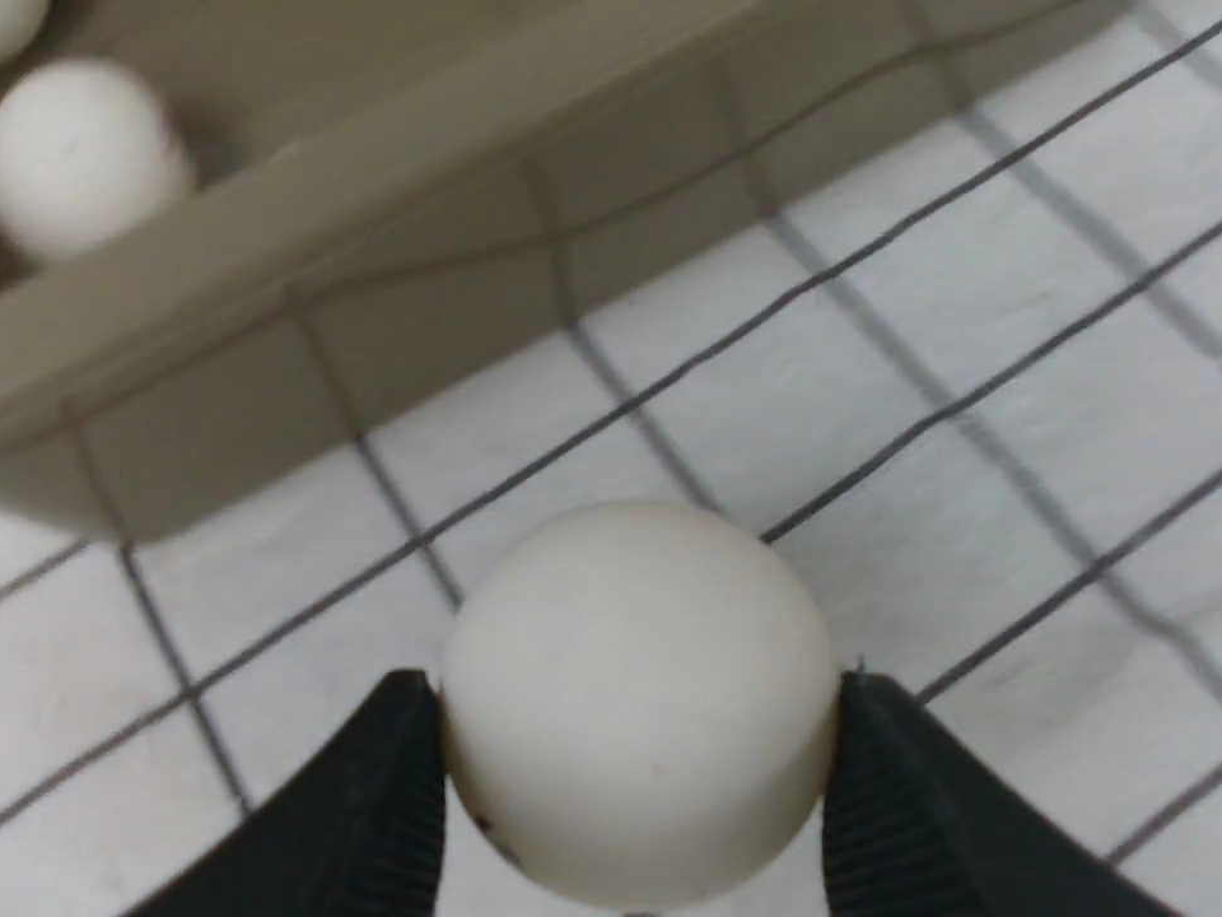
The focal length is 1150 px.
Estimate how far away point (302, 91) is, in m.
0.232
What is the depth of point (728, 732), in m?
0.098
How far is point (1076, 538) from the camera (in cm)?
18.7
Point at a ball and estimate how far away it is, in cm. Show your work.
Pixel: (644, 670)
Edges: (444, 707), (835, 707)
Apparent span = 835 - 444 = 391 px
Actual span ≈ 3.6 cm
Distance = focal length * actual span / apparent span = 1150 * 3.6 / 391 = 10.6 cm
